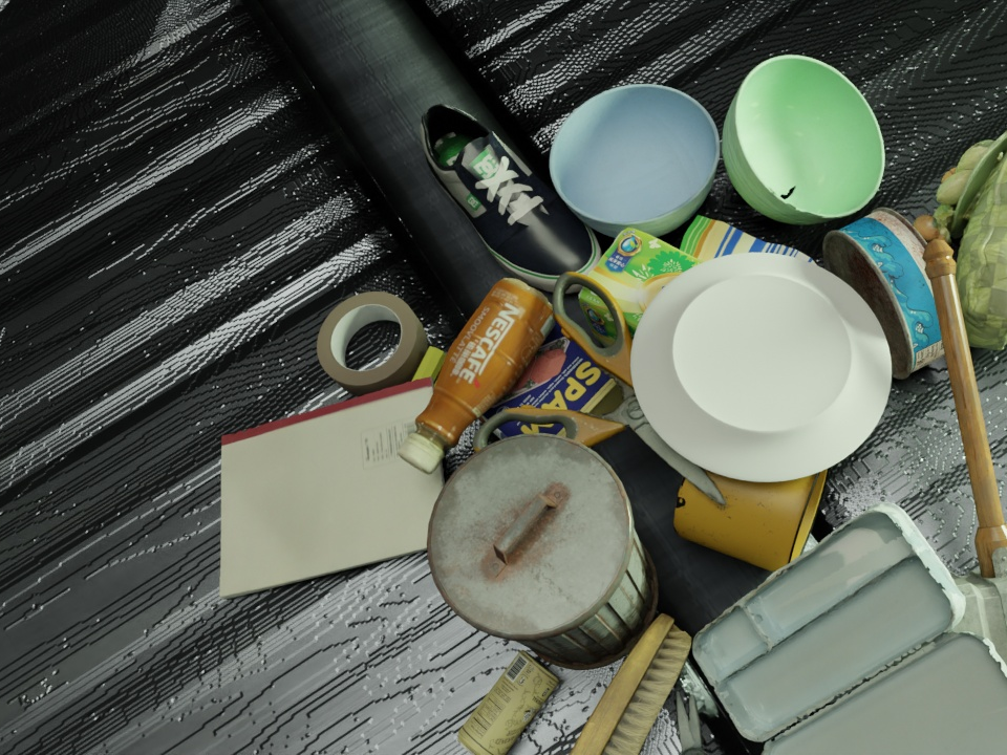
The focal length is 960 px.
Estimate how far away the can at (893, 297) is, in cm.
76.1
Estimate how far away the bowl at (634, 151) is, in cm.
87.5
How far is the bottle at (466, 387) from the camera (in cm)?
76.5
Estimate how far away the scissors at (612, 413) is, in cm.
72.2
